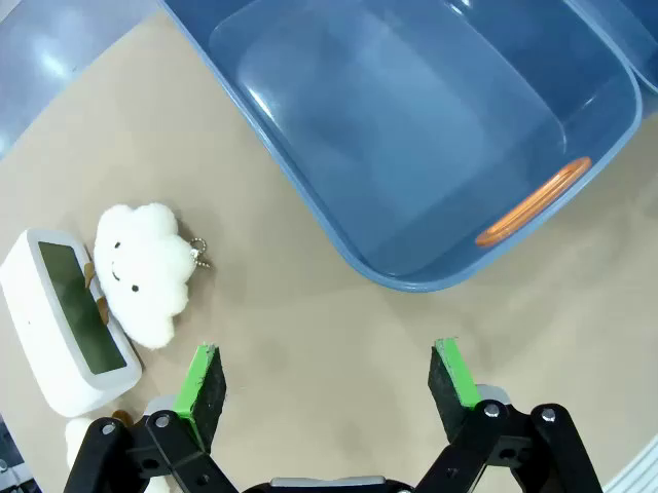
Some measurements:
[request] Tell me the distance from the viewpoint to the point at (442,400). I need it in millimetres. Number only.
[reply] 116
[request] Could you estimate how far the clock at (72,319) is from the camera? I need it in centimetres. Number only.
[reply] 20.5
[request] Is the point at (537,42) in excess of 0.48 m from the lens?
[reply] no
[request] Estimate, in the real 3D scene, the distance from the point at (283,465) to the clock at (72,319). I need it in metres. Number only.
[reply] 0.177
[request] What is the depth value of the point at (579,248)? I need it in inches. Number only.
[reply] 9.0
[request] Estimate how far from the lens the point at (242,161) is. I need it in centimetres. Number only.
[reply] 26.1
